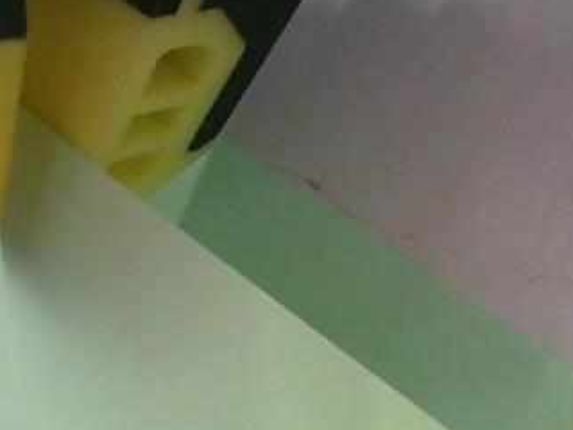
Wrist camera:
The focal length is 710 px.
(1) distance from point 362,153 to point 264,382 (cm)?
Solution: 6.6 centimeters
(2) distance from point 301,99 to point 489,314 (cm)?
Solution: 6.0 centimeters
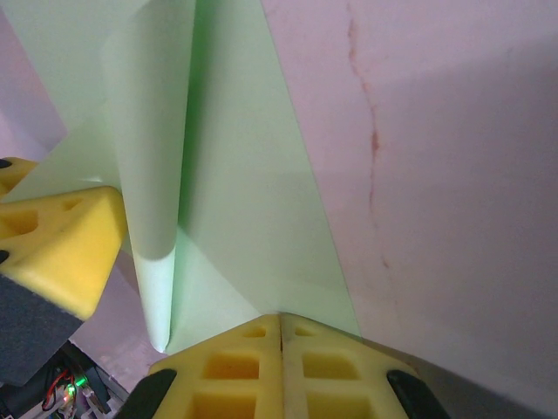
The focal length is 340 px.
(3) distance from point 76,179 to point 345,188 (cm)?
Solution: 8.7 centimeters
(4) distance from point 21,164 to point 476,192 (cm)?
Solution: 13.4 centimeters
